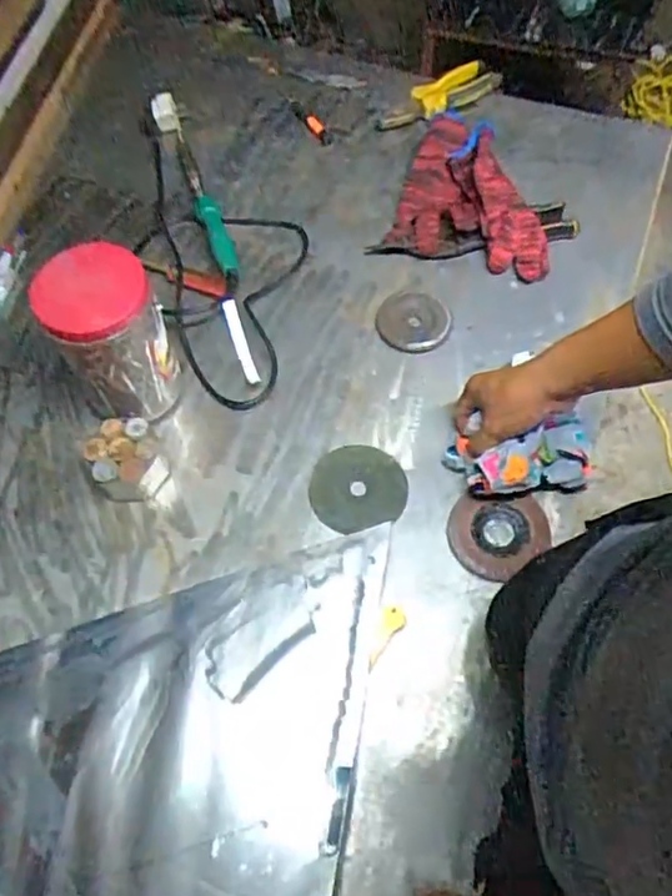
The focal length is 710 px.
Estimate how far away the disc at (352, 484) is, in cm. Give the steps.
Opposite edges: (308, 490), (408, 490)
Physical size ~ 10.2 cm
Size in pixels = 408 - 308 = 100 px
Distance = focal length * physical size / size in pixels = 710 * 10.2 / 100 = 72.4 cm
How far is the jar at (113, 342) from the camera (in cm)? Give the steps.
Opposite edges: (66, 249), (153, 423)
Physical size ~ 19.0 cm
Size in pixels = sqrt((153 - 66)**2 + (423 - 249)**2) = 195 px
Distance = focal length * physical size / size in pixels = 710 * 19.0 / 195 = 69.2 cm
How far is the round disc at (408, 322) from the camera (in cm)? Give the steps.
Opposite edges: (374, 320), (452, 320)
Physical size ~ 8.8 cm
Size in pixels = 452 - 374 = 78 px
Distance = focal length * physical size / size in pixels = 710 * 8.8 / 78 = 80.1 cm
